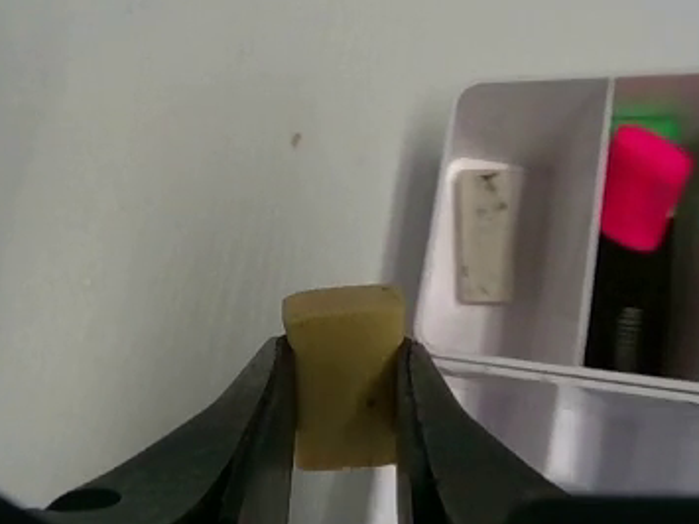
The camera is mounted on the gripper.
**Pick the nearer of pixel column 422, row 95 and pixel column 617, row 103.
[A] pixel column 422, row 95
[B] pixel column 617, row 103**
B

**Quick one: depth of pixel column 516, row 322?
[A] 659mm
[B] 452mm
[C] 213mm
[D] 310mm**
D

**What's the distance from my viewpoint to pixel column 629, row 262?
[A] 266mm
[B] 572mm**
A

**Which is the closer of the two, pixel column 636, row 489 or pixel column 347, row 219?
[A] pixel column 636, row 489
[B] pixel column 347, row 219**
A

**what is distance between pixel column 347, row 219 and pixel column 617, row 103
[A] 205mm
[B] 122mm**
B

